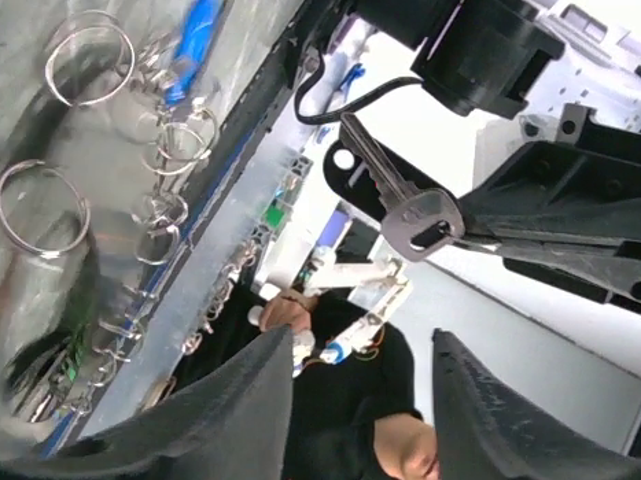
the silver key sideways correction:
Right by 17 mm.
TCP advance needed to reach the silver key:
53 mm.
